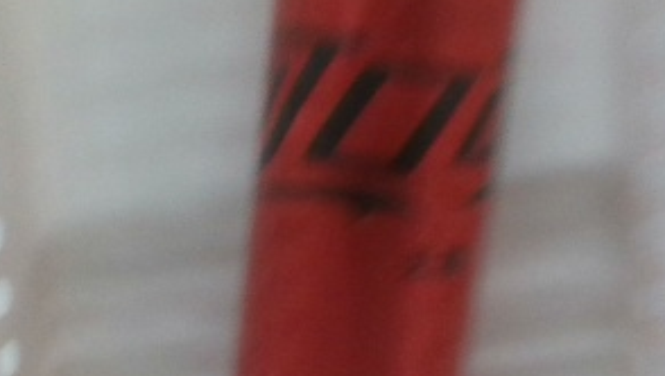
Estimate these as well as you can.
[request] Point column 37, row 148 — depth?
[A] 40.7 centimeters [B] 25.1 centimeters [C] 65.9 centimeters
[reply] B
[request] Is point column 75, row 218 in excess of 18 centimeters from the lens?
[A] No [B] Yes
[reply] B
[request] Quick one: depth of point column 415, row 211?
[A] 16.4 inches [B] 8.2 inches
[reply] B
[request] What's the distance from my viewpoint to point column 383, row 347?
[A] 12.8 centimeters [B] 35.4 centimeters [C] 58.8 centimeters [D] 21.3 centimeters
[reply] D
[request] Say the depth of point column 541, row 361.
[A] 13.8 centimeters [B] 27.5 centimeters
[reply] B
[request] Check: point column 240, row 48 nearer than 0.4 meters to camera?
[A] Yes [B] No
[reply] A
